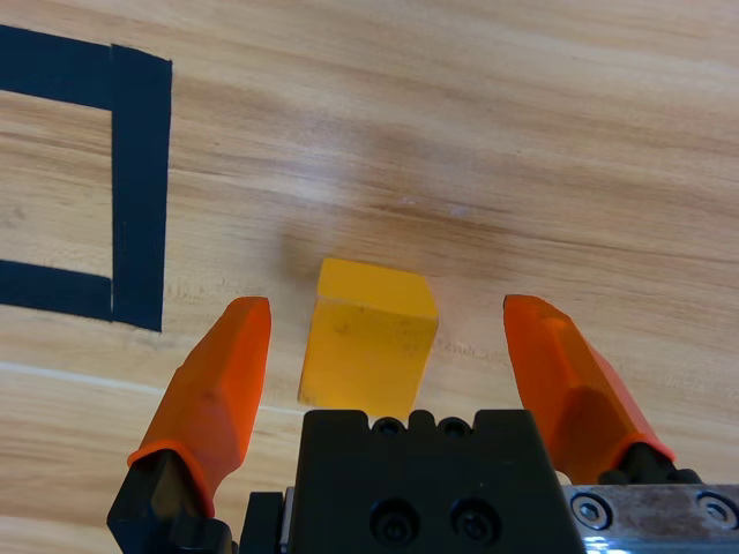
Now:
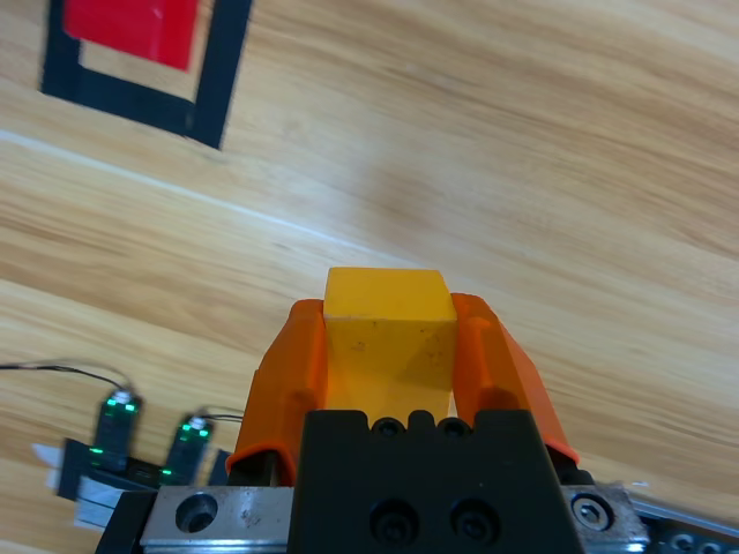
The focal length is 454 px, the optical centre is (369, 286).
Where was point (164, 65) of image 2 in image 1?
[62, 236]
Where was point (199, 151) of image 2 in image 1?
[132, 336]
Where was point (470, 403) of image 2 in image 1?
on the gripper
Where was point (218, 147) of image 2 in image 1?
[159, 328]
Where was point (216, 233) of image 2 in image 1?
hidden
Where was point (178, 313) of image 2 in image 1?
hidden
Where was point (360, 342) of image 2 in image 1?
moved
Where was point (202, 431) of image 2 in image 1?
out of view
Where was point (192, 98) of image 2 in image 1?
[109, 274]
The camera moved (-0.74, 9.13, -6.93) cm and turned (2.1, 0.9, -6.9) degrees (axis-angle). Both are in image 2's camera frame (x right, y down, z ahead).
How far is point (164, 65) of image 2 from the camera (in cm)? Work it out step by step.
Match in image 1: (62, 236)
Lens distortion: small
With the camera's turn undone = (62, 236) rotated by (-2.1, -0.9, 6.9) degrees = (60, 215)
Parallax in y = 215 - 65 = 150 px
Pixels from centre = 215 - 286 = -71 px
Depth = (focal length × move down - pixels from centre × move ahead) / parallax = (454 × 9.13 - (-71) × (-6.93)) / 150 = (4145.02 - 492.03) / 150 = 3652.99 / 150 = 24.4 cm
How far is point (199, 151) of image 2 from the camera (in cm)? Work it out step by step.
Match in image 1: (132, 336)
Lens distortion: small
With the camera's turn undone = (132, 336) rotated by (-2.1, -0.9, 6.9) degrees = (117, 324)
Parallax in y = 324 - 151 = 173 px
Pixels from centre = 324 - 286 = 38 px
Depth = (focal length × move down - pixels from centre × move ahead) / parallax = (454 × 9.13 - 38 × (-6.93)) / 173 = (4145.02 - (-263.34)) / 173 = 4408.36 / 173 = 25.5 cm
